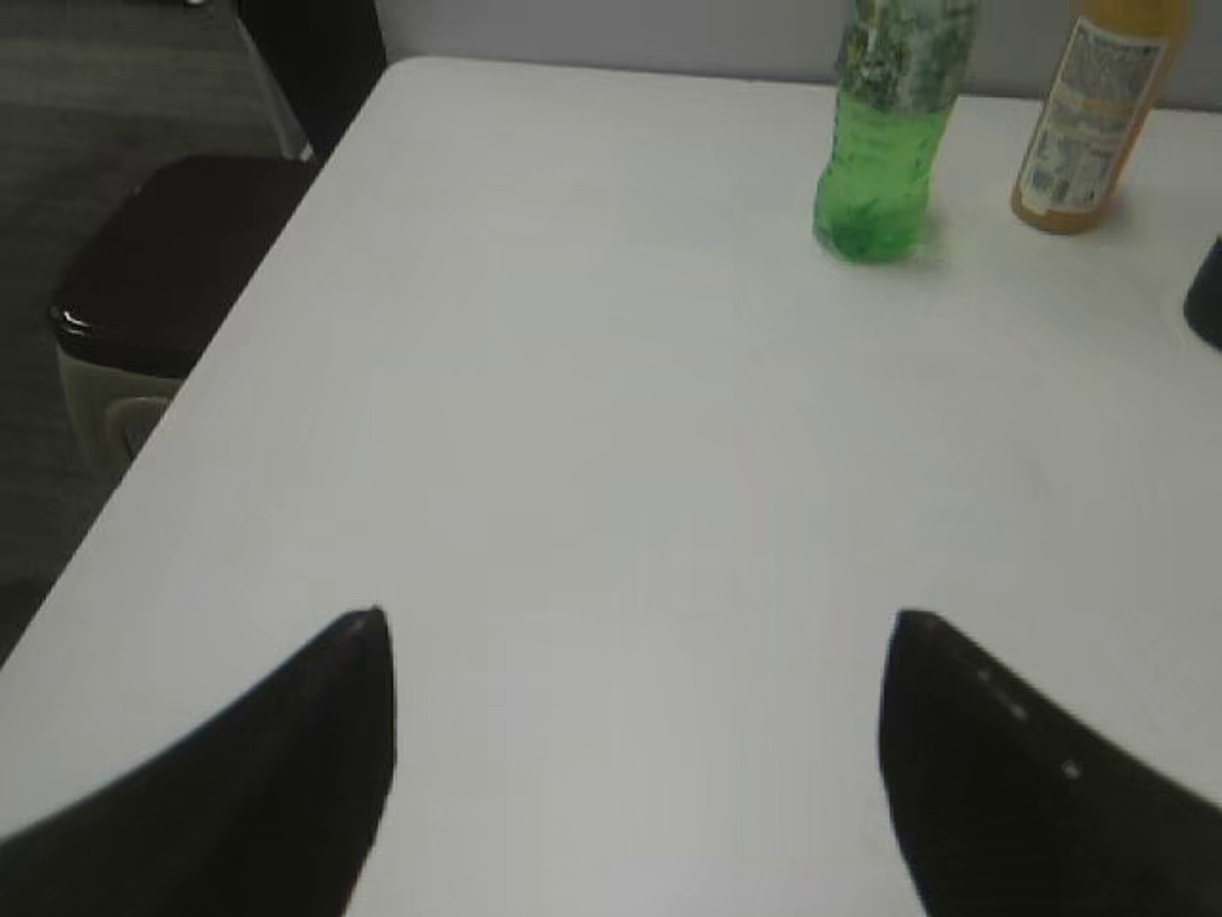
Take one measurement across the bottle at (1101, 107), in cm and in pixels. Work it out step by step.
True size ≈ 5.1 cm
Edge pixels: (1053, 85), (1141, 126)
Size in the image = √((1141 - 1053)² + (126 - 85)²) = 97 px
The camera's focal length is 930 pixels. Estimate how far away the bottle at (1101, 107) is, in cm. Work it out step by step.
Distance from the camera = focal length × true size / size in the image = 930 × 5.1 / 97 = 48.9 cm
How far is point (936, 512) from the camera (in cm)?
41.9
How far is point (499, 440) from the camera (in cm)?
45.1
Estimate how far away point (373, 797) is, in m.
0.111
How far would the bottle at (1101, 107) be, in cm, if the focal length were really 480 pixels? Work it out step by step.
Distance from the camera = focal length × true size / size in the image = 480 × 5.1 / 97 = 25.2 cm
